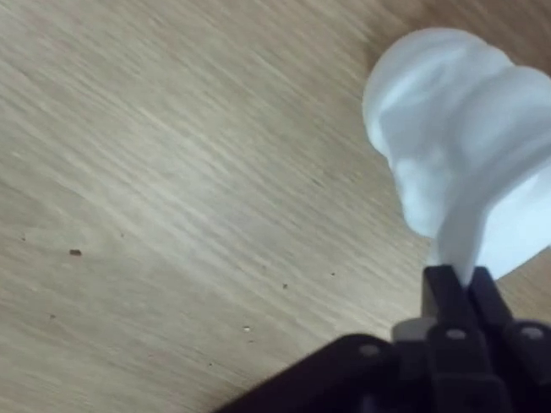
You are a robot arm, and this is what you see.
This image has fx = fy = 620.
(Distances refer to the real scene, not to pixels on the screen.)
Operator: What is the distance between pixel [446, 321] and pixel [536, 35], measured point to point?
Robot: about 5.6 inches
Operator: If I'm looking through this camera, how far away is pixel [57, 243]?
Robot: about 10.5 inches
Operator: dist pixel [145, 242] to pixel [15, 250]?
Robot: about 2.0 inches
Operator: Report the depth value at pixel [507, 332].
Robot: about 4.9 inches
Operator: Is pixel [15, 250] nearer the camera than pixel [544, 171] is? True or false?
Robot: false
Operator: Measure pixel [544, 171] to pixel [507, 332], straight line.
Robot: about 1.9 inches
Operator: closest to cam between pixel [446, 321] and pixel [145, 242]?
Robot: pixel [446, 321]
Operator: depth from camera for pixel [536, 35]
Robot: about 8.8 inches
